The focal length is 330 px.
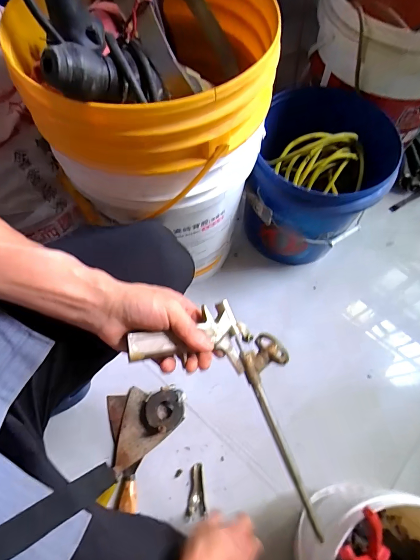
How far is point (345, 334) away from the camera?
69.9 cm

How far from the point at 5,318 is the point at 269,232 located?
50.6 cm

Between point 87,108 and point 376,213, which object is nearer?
point 87,108

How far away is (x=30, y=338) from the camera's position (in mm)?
362

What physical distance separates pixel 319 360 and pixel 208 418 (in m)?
0.256

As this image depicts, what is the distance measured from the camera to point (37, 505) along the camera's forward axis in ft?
1.130

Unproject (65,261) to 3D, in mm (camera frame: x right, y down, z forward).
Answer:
(-148, -20, 341)

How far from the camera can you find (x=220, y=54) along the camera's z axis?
521 millimetres

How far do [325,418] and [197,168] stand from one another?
51.5 cm

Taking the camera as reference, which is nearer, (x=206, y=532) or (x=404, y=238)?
(x=206, y=532)

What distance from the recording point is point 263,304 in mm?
743

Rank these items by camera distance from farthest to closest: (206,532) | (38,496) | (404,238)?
(404,238)
(206,532)
(38,496)

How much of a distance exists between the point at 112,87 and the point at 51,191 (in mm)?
315

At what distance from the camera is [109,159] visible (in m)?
0.365

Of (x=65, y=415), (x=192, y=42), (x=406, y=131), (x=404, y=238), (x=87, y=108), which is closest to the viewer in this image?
(x=87, y=108)

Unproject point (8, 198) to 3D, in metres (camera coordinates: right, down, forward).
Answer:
(-0.325, -0.131, 0.536)

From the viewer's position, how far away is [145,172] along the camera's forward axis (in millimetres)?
375

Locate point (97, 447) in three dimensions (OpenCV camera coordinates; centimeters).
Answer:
(-20.4, 30.3, 59.9)

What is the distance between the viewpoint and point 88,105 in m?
0.307

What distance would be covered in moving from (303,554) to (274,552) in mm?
145

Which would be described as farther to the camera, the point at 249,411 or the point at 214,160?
the point at 249,411

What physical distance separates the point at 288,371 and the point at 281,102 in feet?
1.710

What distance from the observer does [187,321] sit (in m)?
0.352
